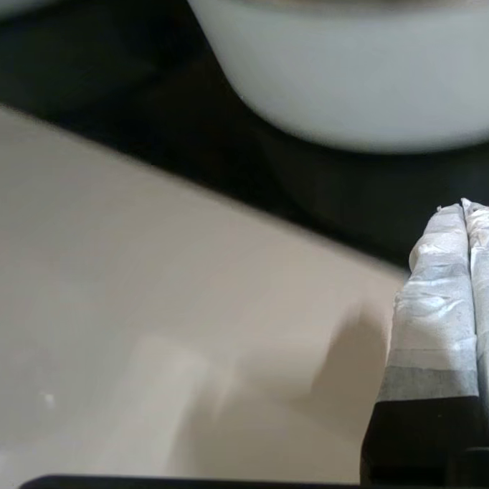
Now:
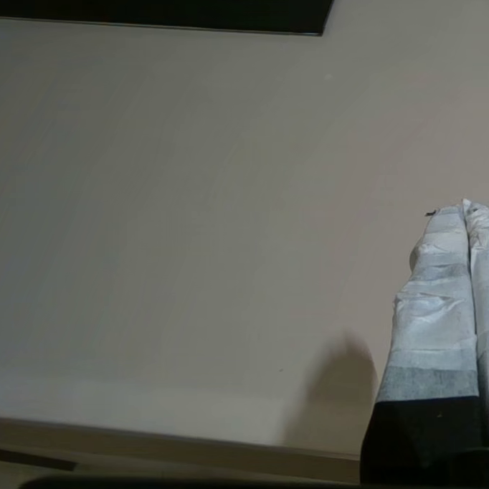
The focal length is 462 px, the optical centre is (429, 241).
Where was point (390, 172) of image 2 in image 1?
out of view
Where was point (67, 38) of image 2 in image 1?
[184, 212]
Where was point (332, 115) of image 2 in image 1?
hidden
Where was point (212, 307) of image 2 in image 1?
out of view
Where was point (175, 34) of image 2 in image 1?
[285, 239]
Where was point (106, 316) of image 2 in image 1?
out of view
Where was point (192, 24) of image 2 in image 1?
[306, 232]
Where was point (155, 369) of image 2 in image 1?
out of view
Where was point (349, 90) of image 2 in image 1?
hidden
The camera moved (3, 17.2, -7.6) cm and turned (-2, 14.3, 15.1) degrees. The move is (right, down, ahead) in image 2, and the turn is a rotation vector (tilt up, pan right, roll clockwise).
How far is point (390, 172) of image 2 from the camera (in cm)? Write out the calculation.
Same point in image 1: out of view, so can't triangulate
Depth ≈ 25.6 cm
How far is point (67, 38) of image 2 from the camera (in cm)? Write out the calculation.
Same point in image 1: (184, 212)
Lens distortion: too large to triangulate
Depth ≈ 33.2 cm
